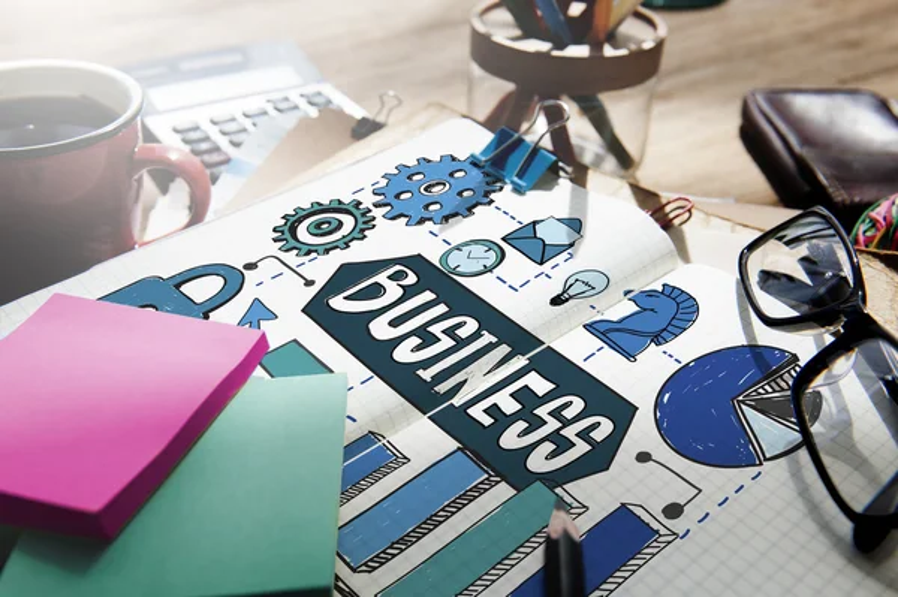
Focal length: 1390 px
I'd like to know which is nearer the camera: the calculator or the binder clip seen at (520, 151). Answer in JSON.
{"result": "binder clip"}
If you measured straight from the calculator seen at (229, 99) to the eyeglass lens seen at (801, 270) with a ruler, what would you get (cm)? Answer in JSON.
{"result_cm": 28.7}
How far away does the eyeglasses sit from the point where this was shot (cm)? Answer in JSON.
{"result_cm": 48.8}
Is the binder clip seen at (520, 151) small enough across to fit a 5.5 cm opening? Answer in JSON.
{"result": true}
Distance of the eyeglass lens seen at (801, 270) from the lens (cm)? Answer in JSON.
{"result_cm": 55.0}
